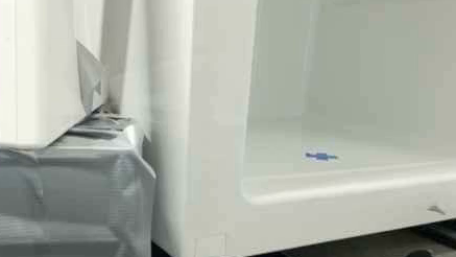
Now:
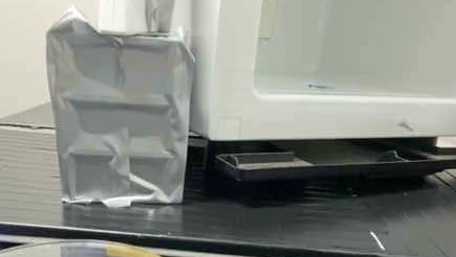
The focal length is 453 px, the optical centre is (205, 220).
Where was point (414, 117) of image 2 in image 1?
[445, 199]
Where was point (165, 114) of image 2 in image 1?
[113, 253]
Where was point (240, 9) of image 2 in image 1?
[220, 88]
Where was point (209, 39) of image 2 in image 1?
[176, 129]
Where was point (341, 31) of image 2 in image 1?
[331, 73]
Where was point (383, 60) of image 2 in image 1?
[385, 109]
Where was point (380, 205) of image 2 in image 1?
out of view
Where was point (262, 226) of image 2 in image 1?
out of view
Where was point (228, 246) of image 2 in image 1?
out of view
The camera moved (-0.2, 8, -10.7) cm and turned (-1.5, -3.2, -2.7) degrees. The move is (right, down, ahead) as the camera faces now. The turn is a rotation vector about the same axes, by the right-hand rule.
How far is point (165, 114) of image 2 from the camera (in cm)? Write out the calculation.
In image 1: (113, 253)
Lens distortion: small
Corrected for the turn = (113, 253) rotated by (1.5, 3.2, 2.7) degrees = (138, 237)
Parallax in y = 237 - 114 = 123 px
Pixels from centre = 237 - 220 = 17 px
Depth = (focal length * move down - pixels from centre * move ahead) / parallax = (453 * 8 - 17 * (-10.7)) / 123 = (3624 - (-181.9)) / 123 = 3805.9 / 123 = 30.9 cm
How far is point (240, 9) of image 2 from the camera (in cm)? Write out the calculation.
In image 1: (220, 88)
Lens distortion: small
Corrected for the turn = (220, 88) rotated by (1.5, 3.2, 2.7) degrees = (252, 76)
Parallax in y = 76 - 9 = 67 px
Pixels from centre = 76 - 220 = -144 px
Depth = (focal length * move down - pixels from centre * move ahead) / parallax = (453 * 8 - (-144) * (-10.7)) / 67 = (3624 - 1540.8) / 67 = 2083.2 / 67 = 31.1 cm
